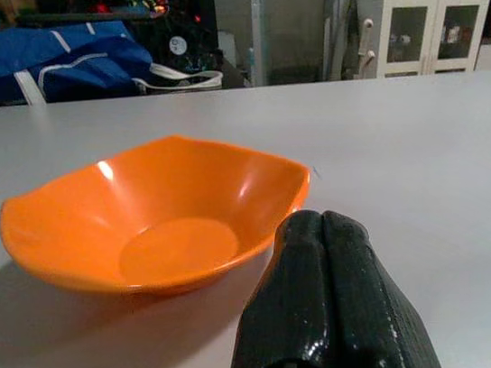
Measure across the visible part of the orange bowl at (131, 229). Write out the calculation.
Real size ≈ 18.1 cm
Endpoints: (25, 267), (306, 168)
Apparent size = √((306 − 25)² + (267 − 168)²) = 298 px
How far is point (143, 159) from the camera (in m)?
0.315
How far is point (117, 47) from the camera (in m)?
0.757
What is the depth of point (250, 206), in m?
0.300
